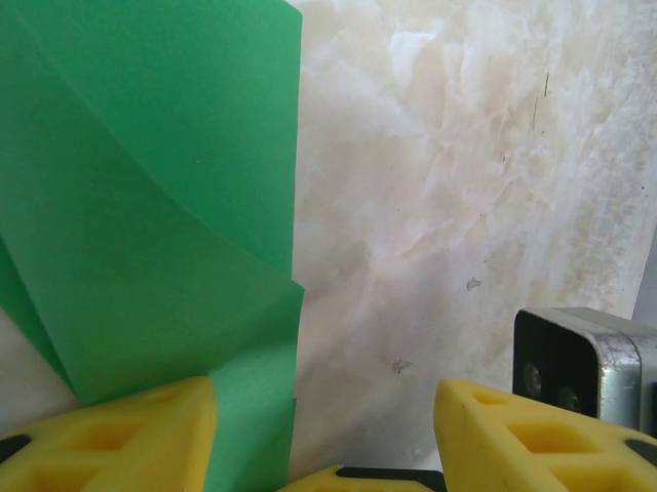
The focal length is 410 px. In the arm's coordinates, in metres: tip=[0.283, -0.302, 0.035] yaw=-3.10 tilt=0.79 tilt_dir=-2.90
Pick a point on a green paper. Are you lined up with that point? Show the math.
Green paper: pixel (155, 205)
Where the gripper would land if lowered vertically: (278, 365)
Error right in the picture: about -0.027 m
Error up in the picture: about 0.046 m
Picture right, in the arm's axes = (cos(yaw), sin(yaw)) = (cos(-3.10), sin(-3.10)) = (-0.999, -0.042)
Picture up, in the arm's axes = (-sin(yaw), cos(yaw)) = (0.042, -0.999)
Move = error right * picture right + error up * picture up = -0.027 * (-0.999, -0.042) + 0.046 * (0.042, -0.999) = (0.029, -0.045) m
Goal = tip + move = (0.283, -0.302) + (0.029, -0.045) = (0.312, -0.347) m
Length of the move = sqrt(0.029^2 + (-0.045)^2) = 0.054 m
Lined up (within 0.02 m)? 0.054 >= 0.02, so no
